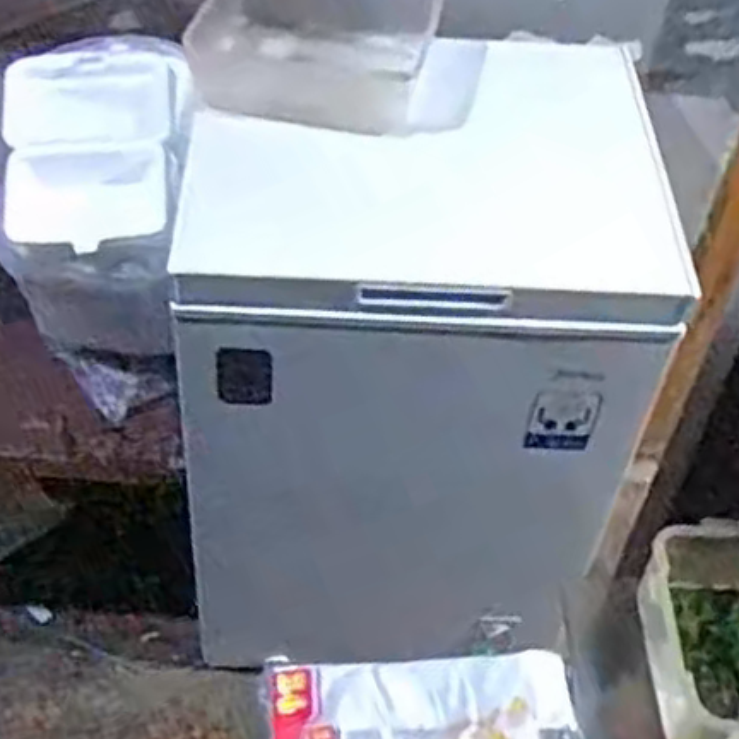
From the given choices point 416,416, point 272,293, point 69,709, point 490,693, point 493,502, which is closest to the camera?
point 490,693

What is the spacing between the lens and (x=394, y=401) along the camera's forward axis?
128.9cm

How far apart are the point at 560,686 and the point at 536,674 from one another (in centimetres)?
1.9

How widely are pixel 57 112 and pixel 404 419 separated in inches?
23.05

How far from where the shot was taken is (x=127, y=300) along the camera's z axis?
1277mm

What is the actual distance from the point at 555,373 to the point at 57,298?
0.599m

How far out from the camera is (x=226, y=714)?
165.8 cm

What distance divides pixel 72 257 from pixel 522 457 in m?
0.585

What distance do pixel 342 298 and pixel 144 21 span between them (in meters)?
0.604

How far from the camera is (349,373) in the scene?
4.115 ft

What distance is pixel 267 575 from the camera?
1.592 m

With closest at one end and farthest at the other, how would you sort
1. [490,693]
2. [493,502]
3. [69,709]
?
[490,693], [493,502], [69,709]

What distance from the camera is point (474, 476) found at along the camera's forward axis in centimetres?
139.6

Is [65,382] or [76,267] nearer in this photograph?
[76,267]

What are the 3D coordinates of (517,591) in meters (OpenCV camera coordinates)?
(0.213, 0.320, 1.582)

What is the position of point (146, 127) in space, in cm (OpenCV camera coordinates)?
(-28.3, -30.6, 138.8)

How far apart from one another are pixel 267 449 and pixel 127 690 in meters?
0.572

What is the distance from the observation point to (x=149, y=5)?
58.04 inches

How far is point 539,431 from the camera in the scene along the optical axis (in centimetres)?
129.7

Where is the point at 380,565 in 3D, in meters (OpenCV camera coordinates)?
(0.016, 0.281, 1.569)

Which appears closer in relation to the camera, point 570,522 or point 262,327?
point 262,327

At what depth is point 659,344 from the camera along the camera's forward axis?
117.1 centimetres

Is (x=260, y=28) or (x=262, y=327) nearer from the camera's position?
(x=262, y=327)
